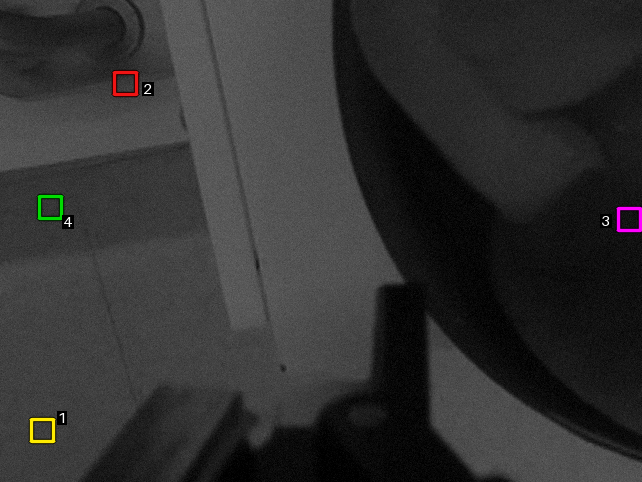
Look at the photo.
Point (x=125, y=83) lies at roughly 62.2 cm from the camera.
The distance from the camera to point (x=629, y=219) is 16.2 cm.
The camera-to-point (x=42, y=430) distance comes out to 118.1 cm.
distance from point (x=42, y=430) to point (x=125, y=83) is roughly 65.2 cm
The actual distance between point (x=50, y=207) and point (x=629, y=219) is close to 101.2 cm.
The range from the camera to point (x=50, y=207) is 112.5 cm.
